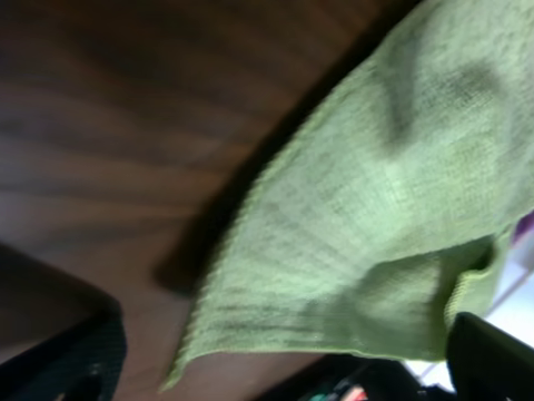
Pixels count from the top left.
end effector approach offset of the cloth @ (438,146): 0.058 m
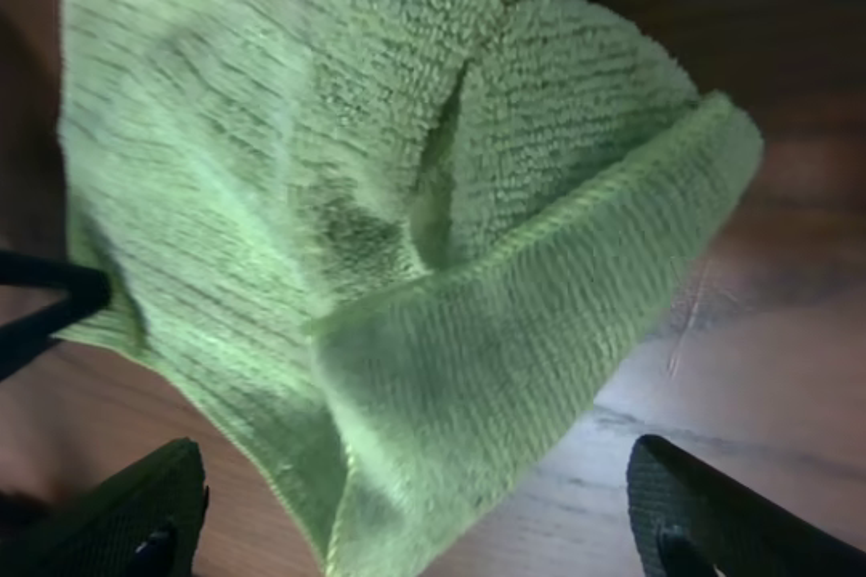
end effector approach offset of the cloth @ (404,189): 0.042 m
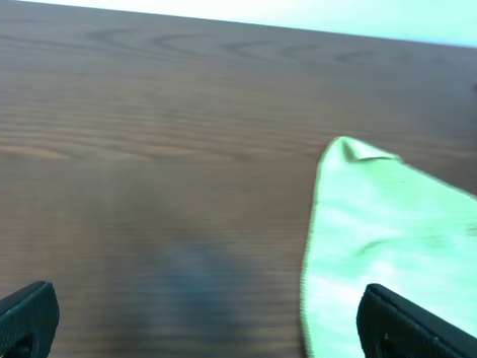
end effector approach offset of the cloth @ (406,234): 0.185 m
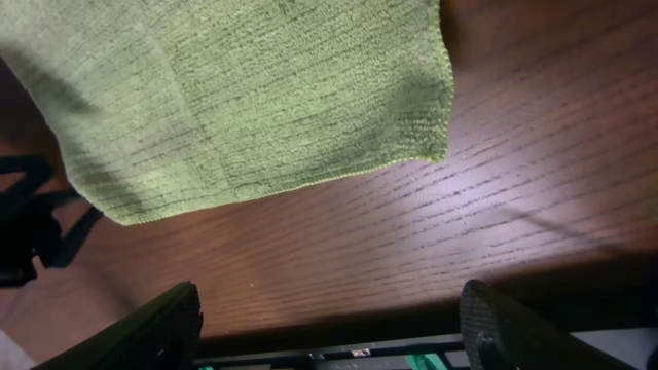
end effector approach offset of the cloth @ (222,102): 0.120 m
